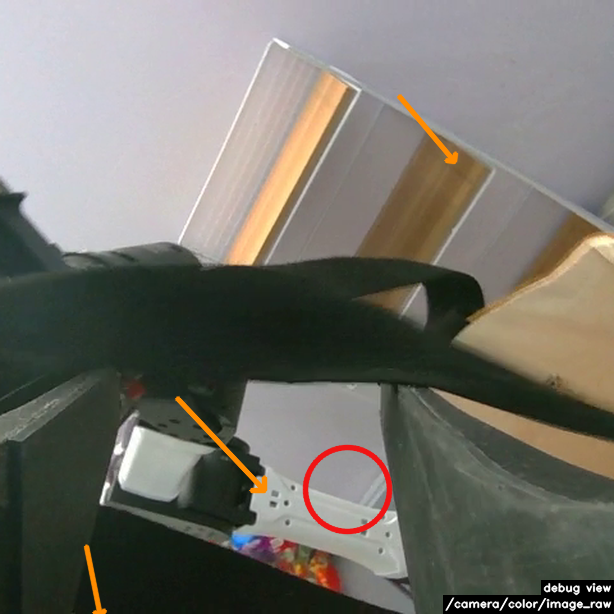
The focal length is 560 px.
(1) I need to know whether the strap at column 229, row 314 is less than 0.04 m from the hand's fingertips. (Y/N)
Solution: Y
